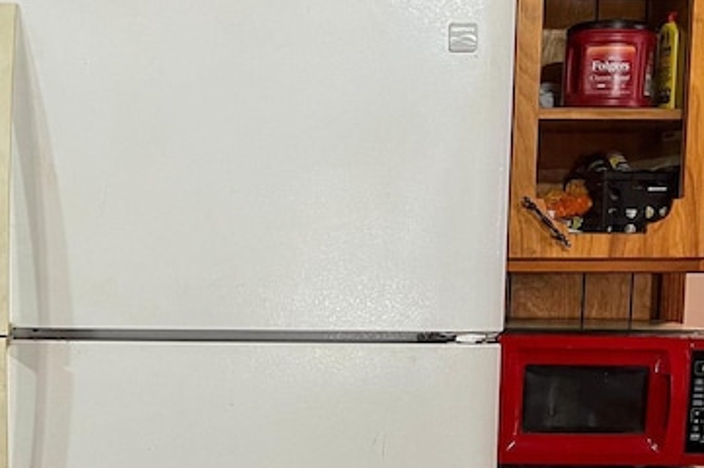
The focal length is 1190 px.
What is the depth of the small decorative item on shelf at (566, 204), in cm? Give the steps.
Edge pixels: (571, 178), (571, 232)
Physical size ≈ 9.8 cm
Size in pixels = 232 - 178 = 54 px
Depth = focal length · physical size / size in pixels = 1190 · 9.8 / 54 = 216.0 cm
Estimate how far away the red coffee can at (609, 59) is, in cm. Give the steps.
Edge pixels: (563, 64), (655, 64)
Physical size ≈ 16.5 cm
Size in pixels = 655 - 563 = 92 px
Depth = focal length · physical size / size in pixels = 1190 · 16.5 / 92 = 213.4 cm
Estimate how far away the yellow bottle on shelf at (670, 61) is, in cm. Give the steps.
Edge pixels: (671, 12), (666, 109)
Physical size ≈ 17.4 cm
Size in pixels = √((671 - 666)² + (109 - 12)²) = 97 px
Depth = focal length · physical size / size in pixels = 1190 · 17.4 / 97 = 213.5 cm
